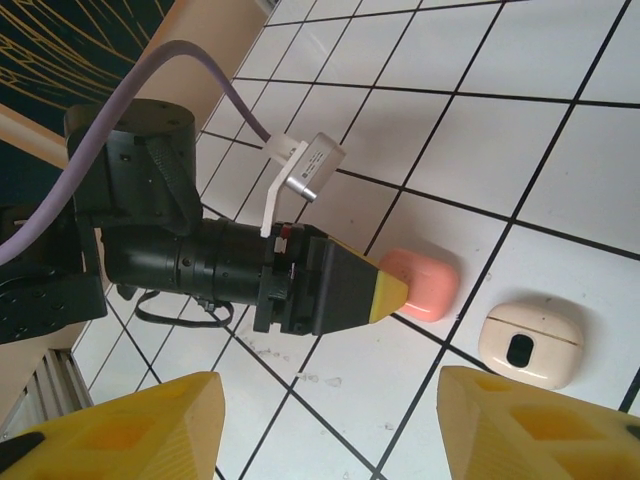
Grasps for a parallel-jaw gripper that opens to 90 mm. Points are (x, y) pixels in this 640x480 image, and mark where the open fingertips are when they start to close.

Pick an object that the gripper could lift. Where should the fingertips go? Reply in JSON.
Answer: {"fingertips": [[168, 338], [175, 307]]}

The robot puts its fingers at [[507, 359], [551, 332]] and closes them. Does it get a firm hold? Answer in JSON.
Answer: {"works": false, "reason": "too_narrow"}

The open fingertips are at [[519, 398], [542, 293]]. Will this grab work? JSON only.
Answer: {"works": true}

